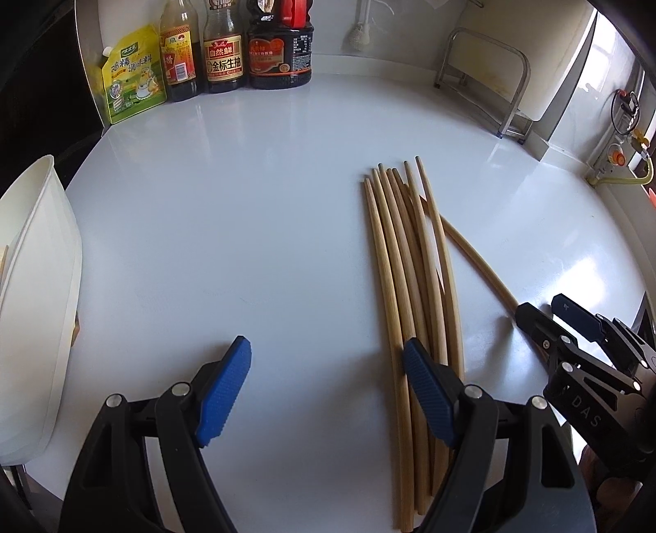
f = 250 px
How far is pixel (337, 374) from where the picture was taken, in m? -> 0.119 m.
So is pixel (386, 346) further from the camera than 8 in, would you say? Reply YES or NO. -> NO.
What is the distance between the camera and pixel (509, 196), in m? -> 0.213 m.
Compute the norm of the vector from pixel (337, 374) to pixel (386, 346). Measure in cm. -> 3.0 cm.
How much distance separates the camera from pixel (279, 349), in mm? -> 123 mm.
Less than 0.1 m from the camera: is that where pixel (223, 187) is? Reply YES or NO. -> NO.
